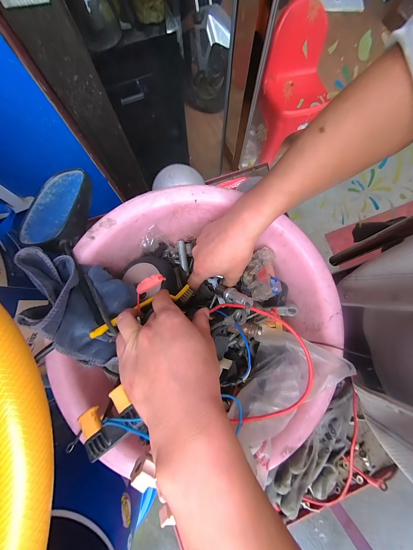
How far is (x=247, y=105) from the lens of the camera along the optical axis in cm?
121.5

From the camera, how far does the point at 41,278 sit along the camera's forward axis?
0.726ft

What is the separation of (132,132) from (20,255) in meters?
0.757

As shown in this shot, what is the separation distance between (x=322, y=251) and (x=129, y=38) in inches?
50.86

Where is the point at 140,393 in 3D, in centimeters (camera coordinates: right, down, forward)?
(-5.5, 10.0, 17.2)

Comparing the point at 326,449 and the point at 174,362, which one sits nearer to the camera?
the point at 174,362

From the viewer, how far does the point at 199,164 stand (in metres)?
1.303

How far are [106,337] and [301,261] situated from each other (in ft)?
0.919

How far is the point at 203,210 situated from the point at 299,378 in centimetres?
27.5

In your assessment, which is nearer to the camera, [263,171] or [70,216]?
[70,216]

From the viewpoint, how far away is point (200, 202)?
0.300 meters

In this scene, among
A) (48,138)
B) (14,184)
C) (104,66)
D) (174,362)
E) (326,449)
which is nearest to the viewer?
(174,362)

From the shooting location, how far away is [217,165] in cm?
131.3

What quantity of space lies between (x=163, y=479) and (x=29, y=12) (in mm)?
585

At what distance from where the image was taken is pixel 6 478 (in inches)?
4.96

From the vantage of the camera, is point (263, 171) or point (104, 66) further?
point (104, 66)

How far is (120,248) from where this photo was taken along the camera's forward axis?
31.9cm

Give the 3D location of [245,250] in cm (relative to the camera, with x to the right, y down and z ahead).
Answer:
(4.9, -3.1, 25.6)

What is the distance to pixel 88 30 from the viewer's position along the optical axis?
1.687ft

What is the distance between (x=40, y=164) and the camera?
44.0 cm

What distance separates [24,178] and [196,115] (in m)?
1.279

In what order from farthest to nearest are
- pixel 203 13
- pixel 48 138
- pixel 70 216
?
pixel 203 13 → pixel 48 138 → pixel 70 216

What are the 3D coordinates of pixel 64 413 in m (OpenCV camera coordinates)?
(-0.172, 0.168, 0.248)
